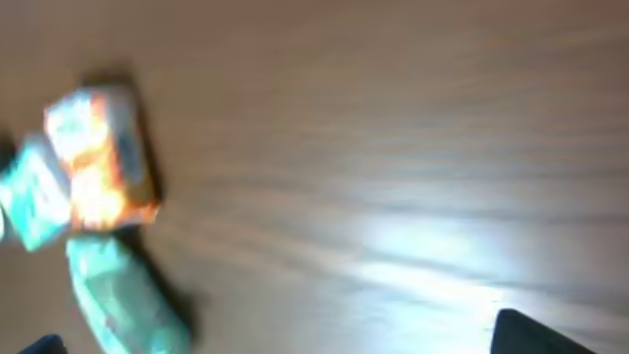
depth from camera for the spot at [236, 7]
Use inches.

8.6

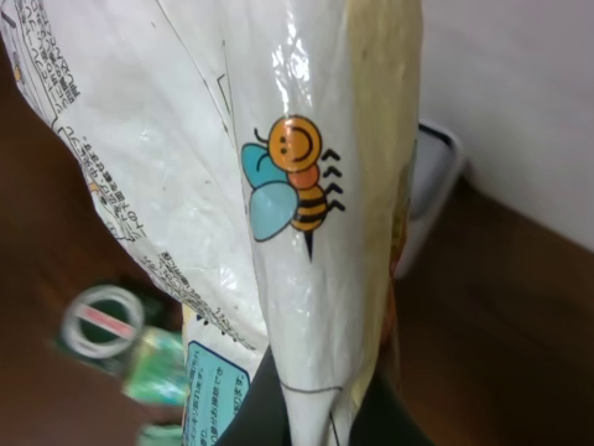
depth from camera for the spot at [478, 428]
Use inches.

12.0

